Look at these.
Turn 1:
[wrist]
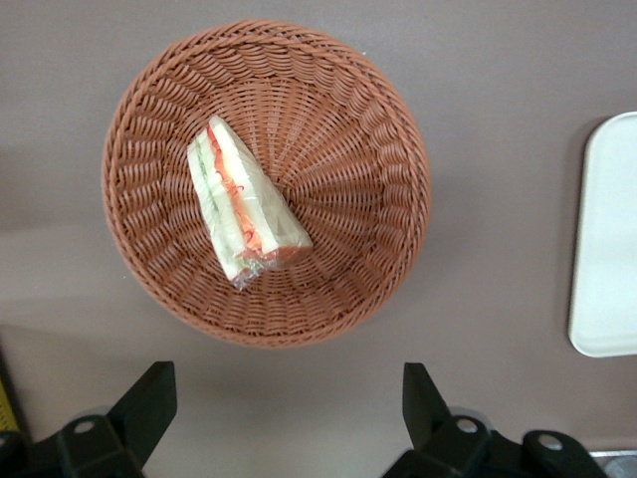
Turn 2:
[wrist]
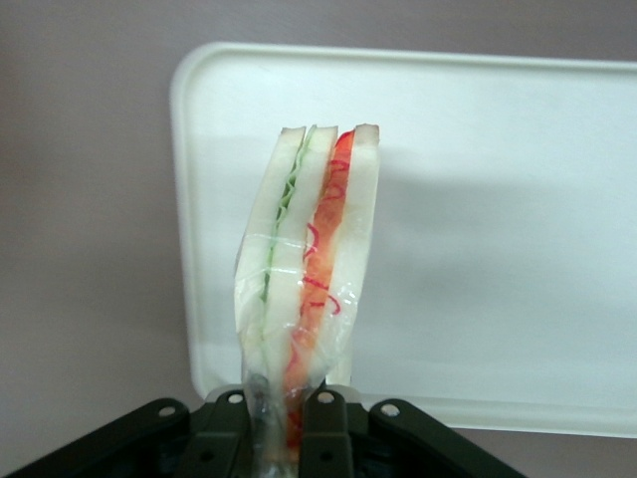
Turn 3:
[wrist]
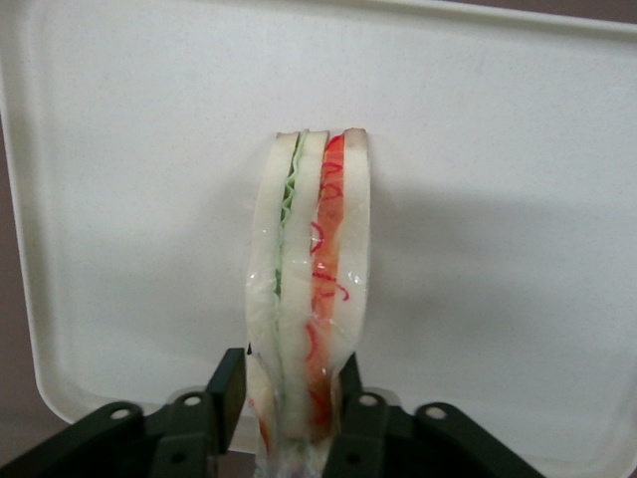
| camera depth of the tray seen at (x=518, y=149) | 7.6 inches |
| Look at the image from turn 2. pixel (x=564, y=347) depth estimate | 11.4 inches |
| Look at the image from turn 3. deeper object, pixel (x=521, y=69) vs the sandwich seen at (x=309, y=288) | pixel (x=521, y=69) |
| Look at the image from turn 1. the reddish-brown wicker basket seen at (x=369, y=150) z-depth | 14.6 inches |
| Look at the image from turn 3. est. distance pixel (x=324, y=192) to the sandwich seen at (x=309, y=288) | 1.6 inches |
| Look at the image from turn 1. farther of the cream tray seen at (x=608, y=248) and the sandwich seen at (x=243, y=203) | the cream tray |
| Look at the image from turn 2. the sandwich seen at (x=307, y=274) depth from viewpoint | 5.2 inches |
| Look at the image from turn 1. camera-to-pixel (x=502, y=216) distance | 15.7 inches |
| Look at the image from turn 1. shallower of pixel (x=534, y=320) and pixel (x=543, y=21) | pixel (x=543, y=21) |
